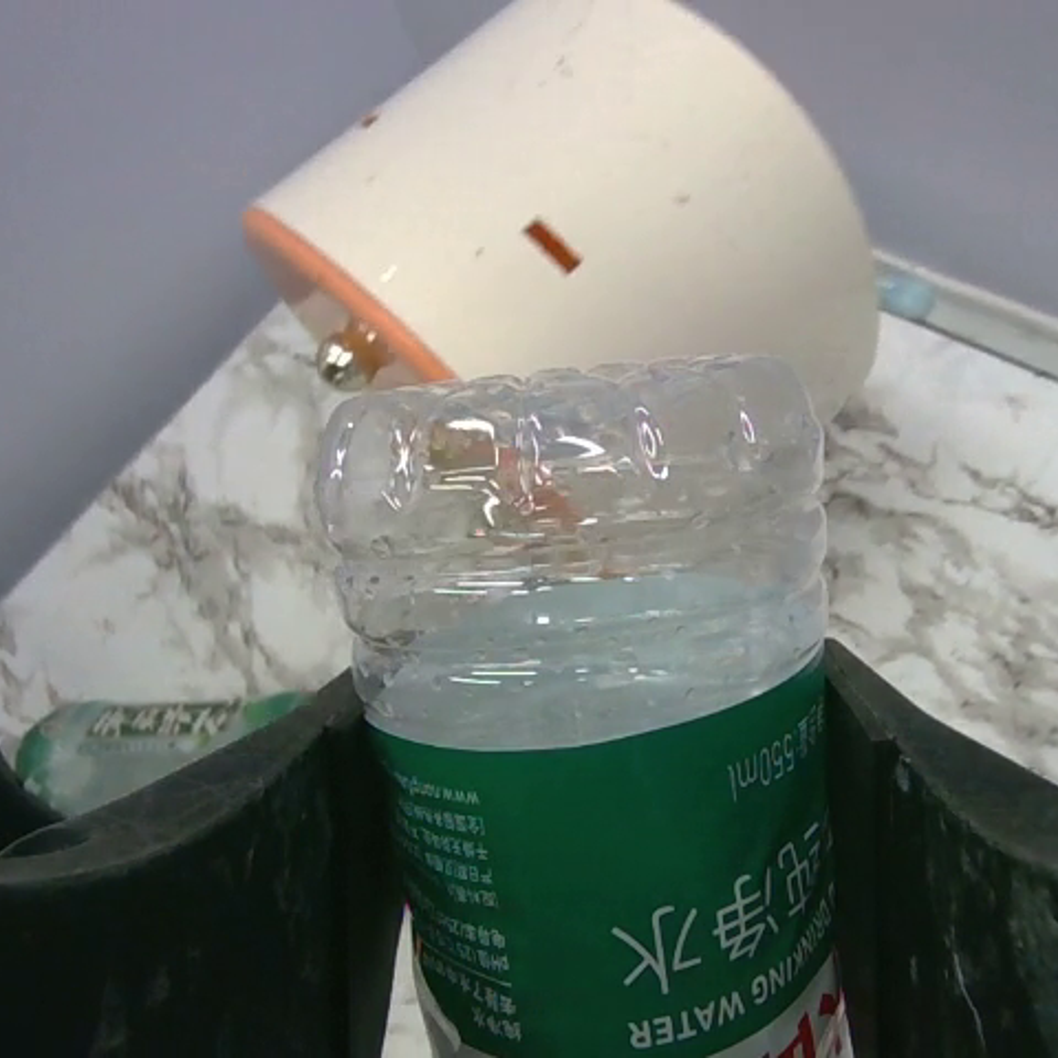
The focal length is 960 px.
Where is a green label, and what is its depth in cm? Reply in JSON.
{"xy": [616, 860], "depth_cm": 9.6}
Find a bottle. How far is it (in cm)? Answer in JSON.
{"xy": [578, 523], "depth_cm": 9.9}
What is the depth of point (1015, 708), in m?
0.460
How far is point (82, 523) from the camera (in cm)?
63.9
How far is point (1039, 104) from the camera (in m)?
0.443
